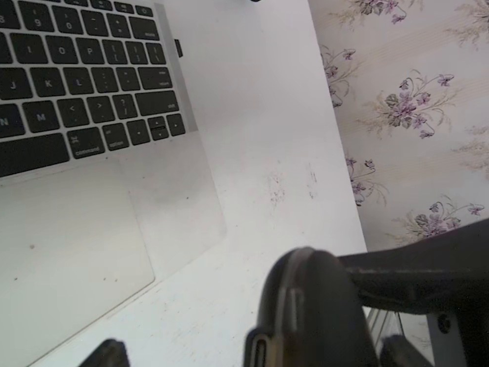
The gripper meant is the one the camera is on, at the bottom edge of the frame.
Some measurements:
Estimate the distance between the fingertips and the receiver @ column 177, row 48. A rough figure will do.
26 centimetres.
